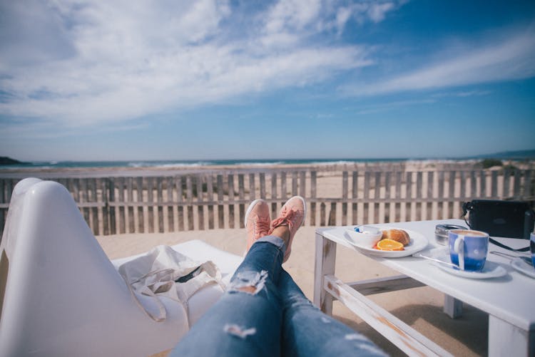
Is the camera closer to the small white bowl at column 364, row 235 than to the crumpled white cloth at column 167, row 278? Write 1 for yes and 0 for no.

1

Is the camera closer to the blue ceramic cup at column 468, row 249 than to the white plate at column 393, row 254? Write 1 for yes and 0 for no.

1

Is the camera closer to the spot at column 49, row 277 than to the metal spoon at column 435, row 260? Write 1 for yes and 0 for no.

1

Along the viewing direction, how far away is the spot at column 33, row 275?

Roughly 58.4 cm

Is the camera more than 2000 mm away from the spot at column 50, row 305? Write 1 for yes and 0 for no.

0

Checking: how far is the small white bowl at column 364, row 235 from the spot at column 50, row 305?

Roughly 68.6 cm

